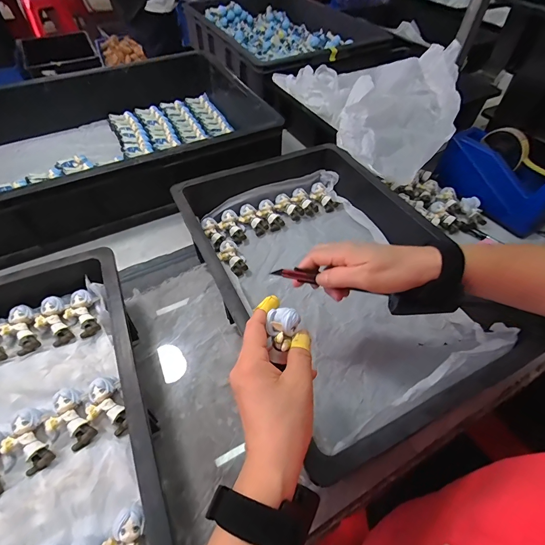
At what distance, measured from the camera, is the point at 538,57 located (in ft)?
1.56

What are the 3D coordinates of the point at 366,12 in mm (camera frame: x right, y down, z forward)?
(299, -828, 1050)

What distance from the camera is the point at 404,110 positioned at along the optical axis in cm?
61.7

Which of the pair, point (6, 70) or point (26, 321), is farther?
point (6, 70)

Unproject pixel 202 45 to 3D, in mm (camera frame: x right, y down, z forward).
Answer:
(-223, -711, 1019)

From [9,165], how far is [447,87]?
0.91 meters

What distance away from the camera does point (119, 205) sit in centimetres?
55.7

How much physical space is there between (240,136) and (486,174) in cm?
42.7

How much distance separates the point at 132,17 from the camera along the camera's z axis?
4.557 feet

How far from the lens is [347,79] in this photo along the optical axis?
0.81 metres

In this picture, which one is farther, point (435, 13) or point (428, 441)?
point (435, 13)

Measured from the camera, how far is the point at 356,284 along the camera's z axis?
0.32m

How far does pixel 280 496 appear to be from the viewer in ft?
0.69

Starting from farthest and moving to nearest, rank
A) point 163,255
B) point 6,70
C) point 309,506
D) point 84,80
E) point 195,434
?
point 6,70, point 84,80, point 163,255, point 195,434, point 309,506

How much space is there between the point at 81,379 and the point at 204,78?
2.409 ft

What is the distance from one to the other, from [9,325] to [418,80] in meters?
0.83

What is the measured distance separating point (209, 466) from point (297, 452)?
6.93 inches

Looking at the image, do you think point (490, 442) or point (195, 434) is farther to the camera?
point (490, 442)

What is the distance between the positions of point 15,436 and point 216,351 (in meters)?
0.23

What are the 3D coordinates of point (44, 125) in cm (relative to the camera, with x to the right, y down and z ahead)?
(-54.3, -34.9, 75.6)

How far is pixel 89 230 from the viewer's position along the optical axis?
57.0cm

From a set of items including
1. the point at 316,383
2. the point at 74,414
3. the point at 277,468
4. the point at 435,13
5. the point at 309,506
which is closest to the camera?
the point at 277,468

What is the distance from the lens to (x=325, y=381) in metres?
0.41
